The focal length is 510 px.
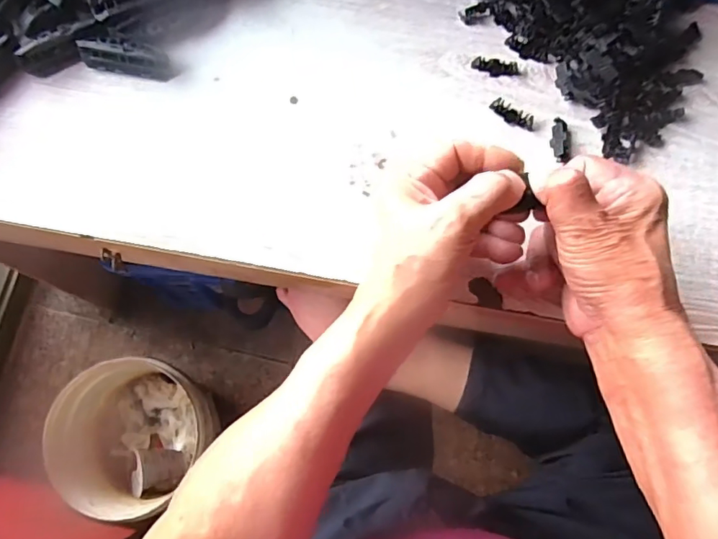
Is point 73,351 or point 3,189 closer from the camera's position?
point 3,189

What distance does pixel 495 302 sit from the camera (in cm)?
37.1

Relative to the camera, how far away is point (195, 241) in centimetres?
37.6

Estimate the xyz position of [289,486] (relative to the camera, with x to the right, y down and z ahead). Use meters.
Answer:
(-0.043, 0.131, 0.297)

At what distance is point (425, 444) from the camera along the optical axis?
22.83 inches

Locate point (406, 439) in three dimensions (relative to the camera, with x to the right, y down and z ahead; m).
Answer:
(0.053, 0.198, 0.581)

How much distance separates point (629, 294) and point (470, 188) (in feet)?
0.339

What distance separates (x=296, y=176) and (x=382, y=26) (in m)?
0.145

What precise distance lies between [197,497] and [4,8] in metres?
0.395

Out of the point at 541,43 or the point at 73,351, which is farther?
the point at 73,351

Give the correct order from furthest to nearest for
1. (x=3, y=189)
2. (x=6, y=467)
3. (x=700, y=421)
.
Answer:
(x=6, y=467) > (x=3, y=189) > (x=700, y=421)

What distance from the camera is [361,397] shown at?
31.2 centimetres

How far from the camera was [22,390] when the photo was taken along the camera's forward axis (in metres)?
1.067

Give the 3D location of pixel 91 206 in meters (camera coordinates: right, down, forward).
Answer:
(-0.202, -0.047, 0.371)

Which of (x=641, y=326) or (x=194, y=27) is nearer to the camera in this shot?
(x=641, y=326)

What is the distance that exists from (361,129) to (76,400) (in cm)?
79.3

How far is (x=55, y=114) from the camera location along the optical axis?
0.388 metres

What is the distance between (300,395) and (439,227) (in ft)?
0.431

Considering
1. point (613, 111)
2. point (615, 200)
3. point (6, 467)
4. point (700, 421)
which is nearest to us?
point (700, 421)

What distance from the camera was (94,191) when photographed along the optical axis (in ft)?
1.236

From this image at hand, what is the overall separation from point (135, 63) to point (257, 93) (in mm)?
97

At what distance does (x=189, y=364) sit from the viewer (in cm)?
110.4

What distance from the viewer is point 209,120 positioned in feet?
1.319
